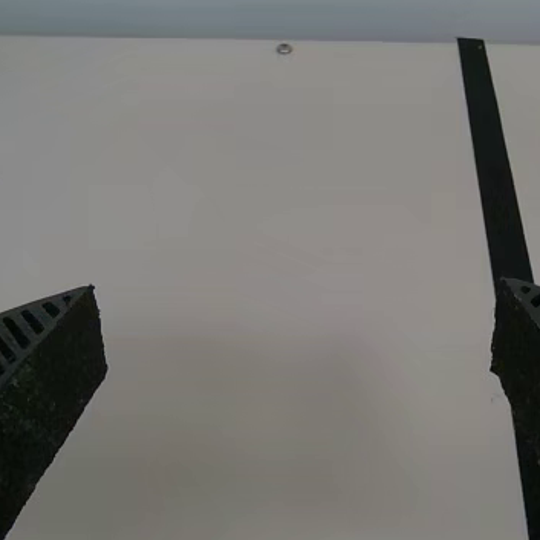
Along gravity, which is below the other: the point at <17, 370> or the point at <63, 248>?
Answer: the point at <63, 248>
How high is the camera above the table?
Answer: 273 millimetres
